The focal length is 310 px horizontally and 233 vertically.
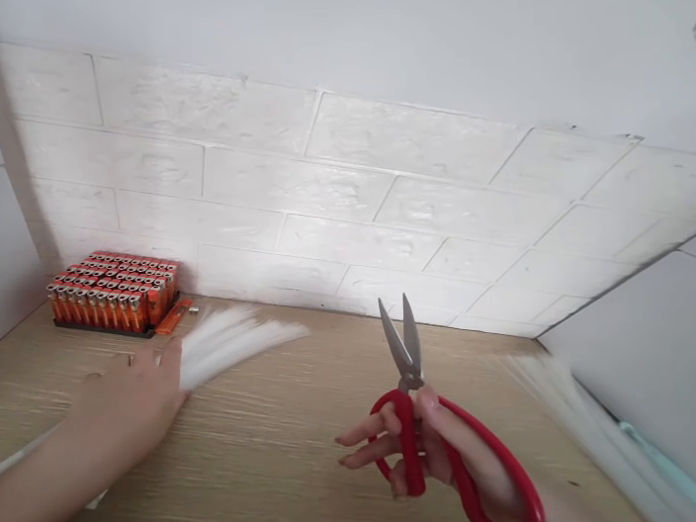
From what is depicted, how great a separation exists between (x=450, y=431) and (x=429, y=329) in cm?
32.4

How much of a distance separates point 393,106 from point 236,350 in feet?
1.206

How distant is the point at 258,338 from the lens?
370 mm

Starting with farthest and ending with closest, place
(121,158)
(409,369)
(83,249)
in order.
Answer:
1. (83,249)
2. (121,158)
3. (409,369)

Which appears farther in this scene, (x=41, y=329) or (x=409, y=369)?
(x=41, y=329)

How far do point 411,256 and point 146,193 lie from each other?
34.2cm

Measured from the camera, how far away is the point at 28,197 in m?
0.293

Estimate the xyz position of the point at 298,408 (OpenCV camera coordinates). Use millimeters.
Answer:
(-51, 201, 312)

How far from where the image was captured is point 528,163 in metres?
0.371

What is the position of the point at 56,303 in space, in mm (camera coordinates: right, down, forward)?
(-325, 64, 283)

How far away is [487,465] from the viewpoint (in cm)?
20.1

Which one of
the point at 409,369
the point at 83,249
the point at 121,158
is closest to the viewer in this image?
the point at 409,369

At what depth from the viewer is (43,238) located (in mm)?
335

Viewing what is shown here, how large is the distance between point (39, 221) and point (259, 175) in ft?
0.987

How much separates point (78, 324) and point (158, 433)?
23.1cm

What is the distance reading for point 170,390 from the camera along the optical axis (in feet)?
0.712

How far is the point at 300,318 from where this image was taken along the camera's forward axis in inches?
17.30

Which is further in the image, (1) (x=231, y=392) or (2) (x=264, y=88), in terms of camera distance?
(1) (x=231, y=392)

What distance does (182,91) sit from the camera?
0.259 metres

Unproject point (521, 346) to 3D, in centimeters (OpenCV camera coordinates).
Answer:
(24.5, 16.8, 53.4)

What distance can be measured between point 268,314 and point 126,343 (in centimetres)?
18.6

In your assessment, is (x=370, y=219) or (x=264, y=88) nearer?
(x=264, y=88)

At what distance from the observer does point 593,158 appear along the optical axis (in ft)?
1.248
